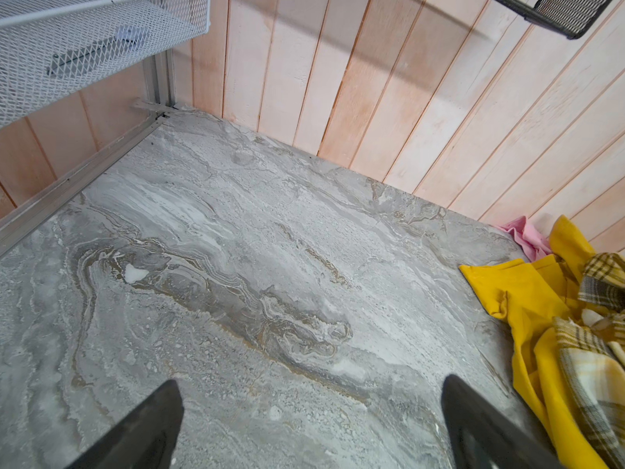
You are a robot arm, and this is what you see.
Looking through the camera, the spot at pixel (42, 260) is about 0.234 m away.
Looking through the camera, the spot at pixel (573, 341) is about 0.287 m away.
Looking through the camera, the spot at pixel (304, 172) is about 0.427 m away.
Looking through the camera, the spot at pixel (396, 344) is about 0.286 m away.
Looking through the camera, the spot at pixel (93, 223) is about 0.270 m away.
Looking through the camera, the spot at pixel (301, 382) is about 0.235 m away.
